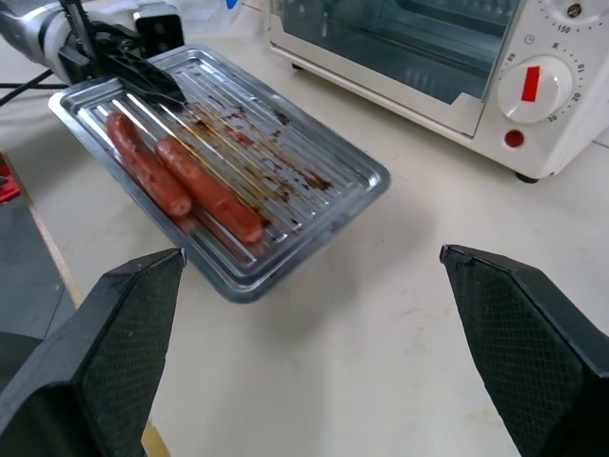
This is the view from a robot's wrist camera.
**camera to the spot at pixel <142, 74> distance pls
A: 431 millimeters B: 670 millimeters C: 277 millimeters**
C

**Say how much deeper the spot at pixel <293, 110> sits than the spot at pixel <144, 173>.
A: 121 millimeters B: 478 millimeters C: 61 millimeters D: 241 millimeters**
C

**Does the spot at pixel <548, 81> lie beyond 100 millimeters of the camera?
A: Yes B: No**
A

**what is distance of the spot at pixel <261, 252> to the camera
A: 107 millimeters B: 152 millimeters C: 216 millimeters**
C

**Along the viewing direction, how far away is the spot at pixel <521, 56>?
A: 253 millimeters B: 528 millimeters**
A

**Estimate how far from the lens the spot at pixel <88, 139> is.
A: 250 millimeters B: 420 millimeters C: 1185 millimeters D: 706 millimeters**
A

